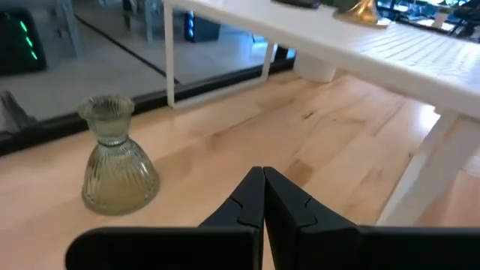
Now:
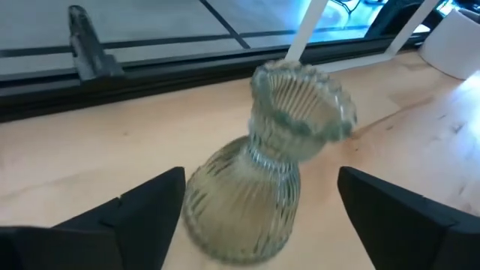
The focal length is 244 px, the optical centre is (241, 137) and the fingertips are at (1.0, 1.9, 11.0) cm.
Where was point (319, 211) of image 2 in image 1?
[184, 177]
